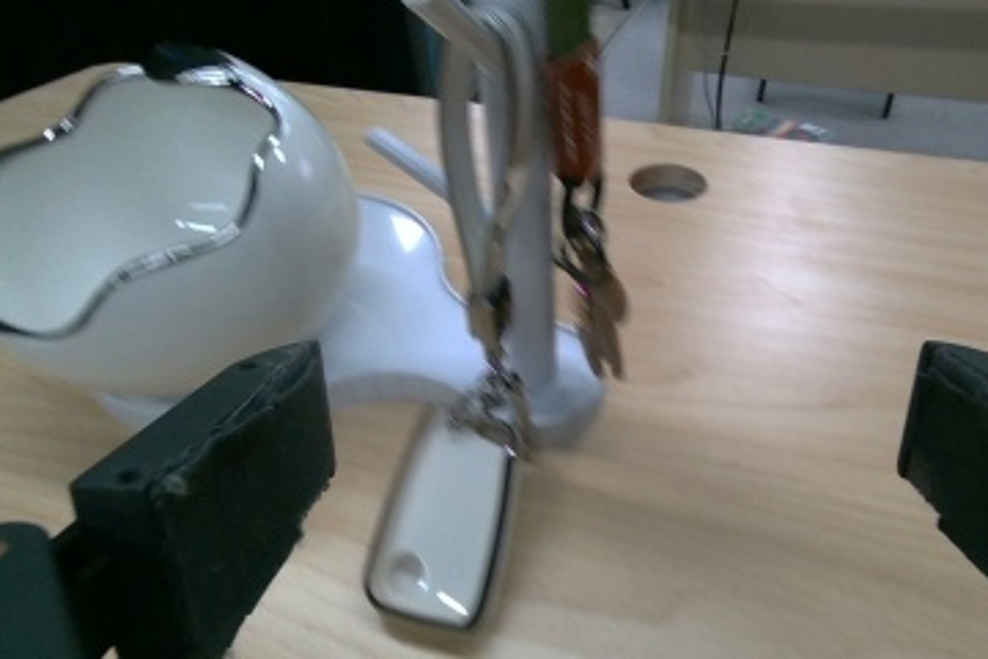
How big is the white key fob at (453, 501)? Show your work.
Real size ≈ 5.7 cm
Edges: (417, 619), (474, 435)
Apparent size = √((474 − 417)² + (619 − 435)²) = 193 px
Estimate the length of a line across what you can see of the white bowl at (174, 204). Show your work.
Real size ≈ 11.6 cm
Edges: (171, 59), (171, 394)
Apparent size = 394 − 59 = 335 px
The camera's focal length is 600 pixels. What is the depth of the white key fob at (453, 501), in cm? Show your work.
Distance = focal length × real size ÷ apparent size = 600 × 5.7 ÷ 193 = 17.7 cm
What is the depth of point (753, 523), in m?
0.207
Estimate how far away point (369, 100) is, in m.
0.483
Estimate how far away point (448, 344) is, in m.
0.255
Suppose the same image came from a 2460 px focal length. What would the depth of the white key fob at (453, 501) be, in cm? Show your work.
Distance = focal length × real size ÷ apparent size = 2460 × 5.7 ÷ 193 = 72.7 cm
